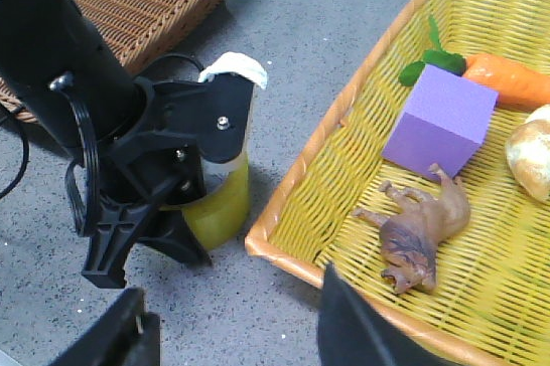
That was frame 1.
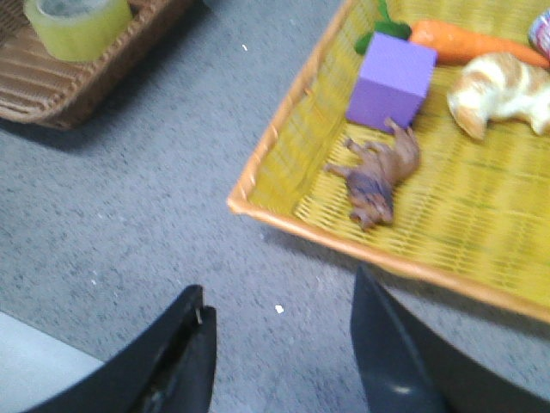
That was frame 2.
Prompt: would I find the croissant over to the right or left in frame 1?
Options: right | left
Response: right

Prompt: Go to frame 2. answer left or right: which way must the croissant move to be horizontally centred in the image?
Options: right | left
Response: left

